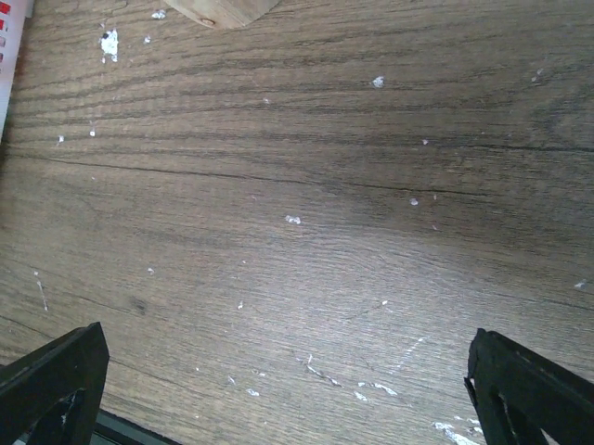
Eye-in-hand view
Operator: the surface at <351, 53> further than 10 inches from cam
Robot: no
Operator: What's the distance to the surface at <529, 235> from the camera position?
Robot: 5.8 inches
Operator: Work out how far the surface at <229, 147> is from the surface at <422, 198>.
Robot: 4.2 inches
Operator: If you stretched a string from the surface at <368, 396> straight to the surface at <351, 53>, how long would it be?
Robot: 6.6 inches
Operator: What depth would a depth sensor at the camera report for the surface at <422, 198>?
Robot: 6.4 inches
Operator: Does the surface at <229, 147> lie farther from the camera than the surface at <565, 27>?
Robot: yes
